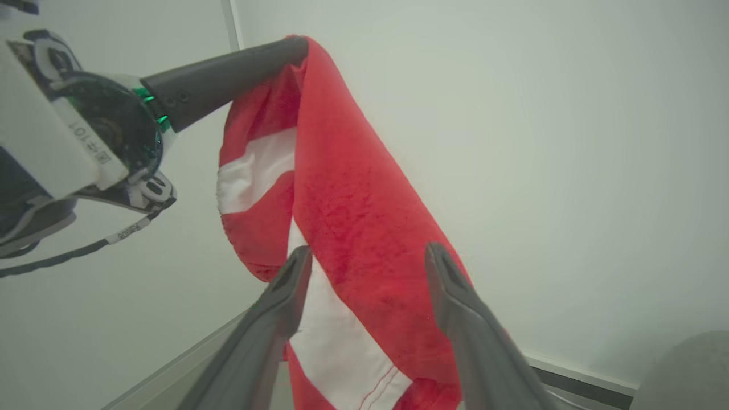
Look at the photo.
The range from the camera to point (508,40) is 47.1cm.
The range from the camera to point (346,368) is 14.5cm.
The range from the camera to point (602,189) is 47.0cm.
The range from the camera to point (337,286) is 15.0cm.
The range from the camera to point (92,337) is 59.4cm.
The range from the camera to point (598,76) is 42.2cm.
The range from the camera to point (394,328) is 14.1cm.
